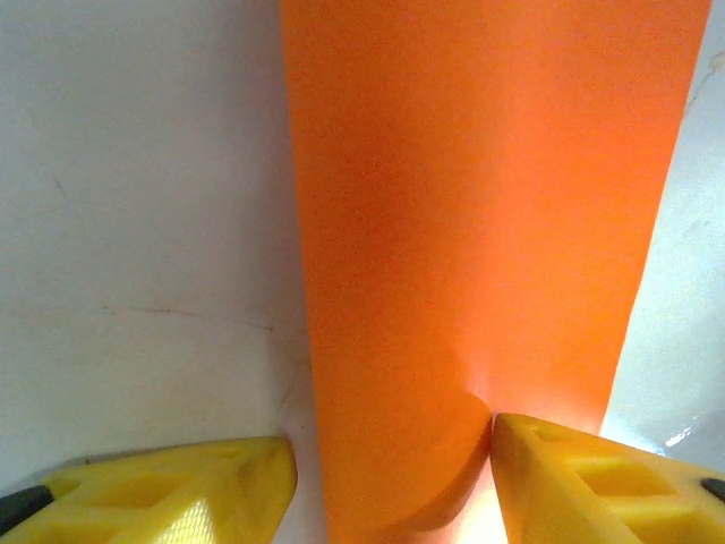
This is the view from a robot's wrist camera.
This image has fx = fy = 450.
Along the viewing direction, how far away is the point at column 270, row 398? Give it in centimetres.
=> 8.0 cm from the camera.
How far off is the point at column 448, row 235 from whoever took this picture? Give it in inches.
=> Close to 2.8 in.
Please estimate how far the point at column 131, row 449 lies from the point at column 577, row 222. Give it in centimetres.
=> I'd say 8.9 cm.
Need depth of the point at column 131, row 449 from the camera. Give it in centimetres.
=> About 7.3 cm from the camera.
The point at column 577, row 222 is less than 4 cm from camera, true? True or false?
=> false
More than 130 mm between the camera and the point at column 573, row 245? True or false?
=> false
